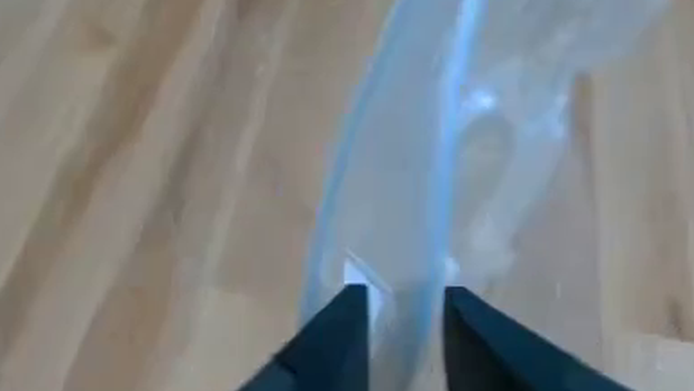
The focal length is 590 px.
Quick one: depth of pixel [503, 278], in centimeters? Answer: 26.3 cm.
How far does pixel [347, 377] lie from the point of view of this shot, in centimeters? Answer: About 7.0 cm.
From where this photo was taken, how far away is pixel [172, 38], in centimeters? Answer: About 33.3 cm from the camera.
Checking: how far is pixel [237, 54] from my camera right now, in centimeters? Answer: Approximately 32.8 cm.
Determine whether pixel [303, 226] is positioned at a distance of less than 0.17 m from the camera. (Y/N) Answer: N
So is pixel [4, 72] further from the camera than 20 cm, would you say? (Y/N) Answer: Y
